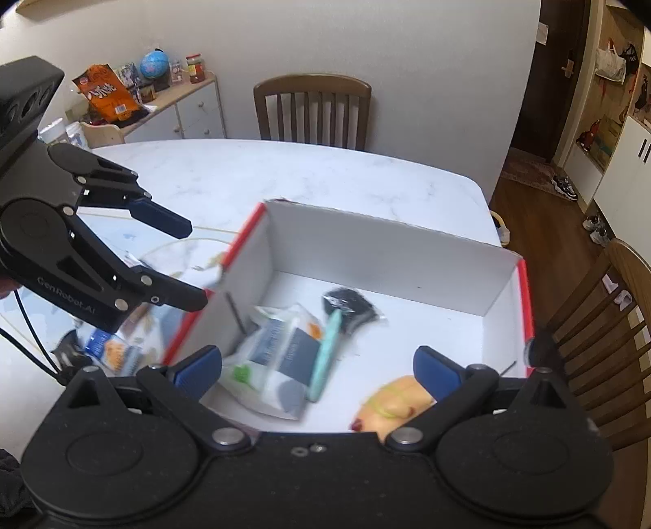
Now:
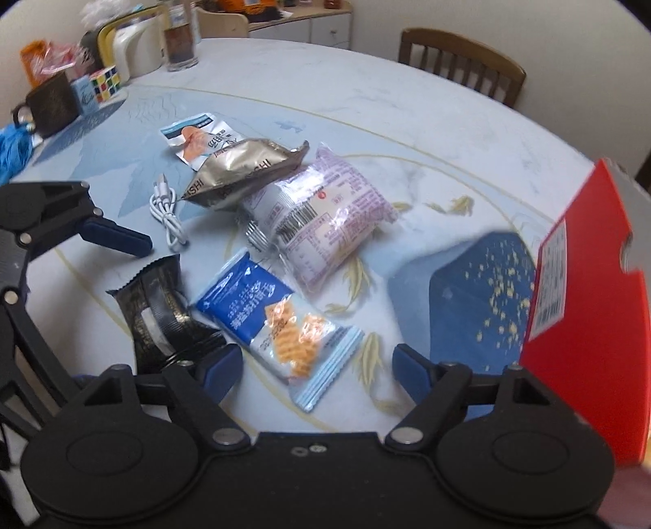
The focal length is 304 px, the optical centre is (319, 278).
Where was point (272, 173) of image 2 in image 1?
hidden
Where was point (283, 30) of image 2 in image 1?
[152, 124]
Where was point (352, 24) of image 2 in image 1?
[218, 90]
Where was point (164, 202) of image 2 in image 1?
hidden
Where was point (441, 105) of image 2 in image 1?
[238, 174]
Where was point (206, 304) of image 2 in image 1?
[87, 348]
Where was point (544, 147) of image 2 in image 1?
[331, 171]
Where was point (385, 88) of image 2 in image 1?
[199, 175]
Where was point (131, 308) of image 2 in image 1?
[59, 355]
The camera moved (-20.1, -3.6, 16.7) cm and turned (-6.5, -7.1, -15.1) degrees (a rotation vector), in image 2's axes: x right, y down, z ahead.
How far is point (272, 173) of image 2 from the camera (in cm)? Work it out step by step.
In image 1: hidden, so can't triangulate
Depth ~ 17.3 cm
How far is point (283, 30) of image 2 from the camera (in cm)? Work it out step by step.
In image 1: (152, 124)
Lens distortion: too large to triangulate
Depth ~ 64.1 cm
